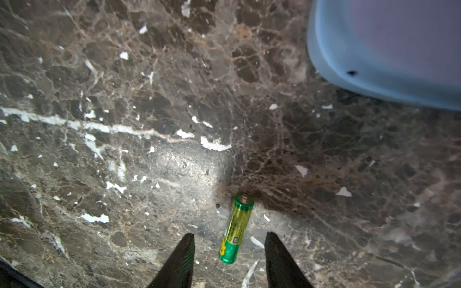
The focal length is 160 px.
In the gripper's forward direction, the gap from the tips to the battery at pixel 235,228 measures 0.5 inches.
